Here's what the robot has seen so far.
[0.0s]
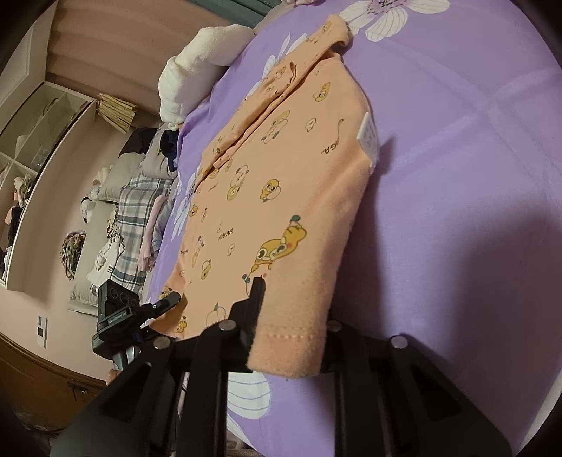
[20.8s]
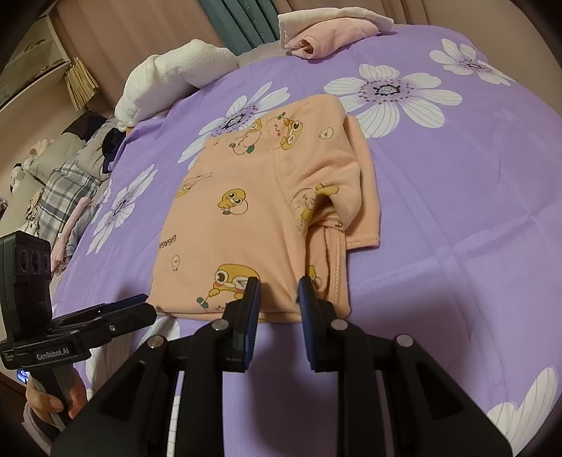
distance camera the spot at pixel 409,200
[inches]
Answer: 5.3 in
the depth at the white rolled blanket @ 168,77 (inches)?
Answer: 17.1 in
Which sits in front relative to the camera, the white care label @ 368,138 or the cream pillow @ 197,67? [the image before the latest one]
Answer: The white care label
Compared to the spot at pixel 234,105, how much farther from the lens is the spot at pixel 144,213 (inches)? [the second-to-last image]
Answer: 16.4 in
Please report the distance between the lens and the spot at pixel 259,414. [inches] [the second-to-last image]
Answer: 4.1 in
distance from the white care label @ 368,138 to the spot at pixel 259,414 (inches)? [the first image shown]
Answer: 7.1 in
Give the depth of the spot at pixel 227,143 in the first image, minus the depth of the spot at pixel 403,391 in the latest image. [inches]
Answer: 11.7 in
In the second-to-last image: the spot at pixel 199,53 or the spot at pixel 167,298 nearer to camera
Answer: The spot at pixel 167,298
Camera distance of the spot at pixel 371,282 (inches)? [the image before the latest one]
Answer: 3.5 in
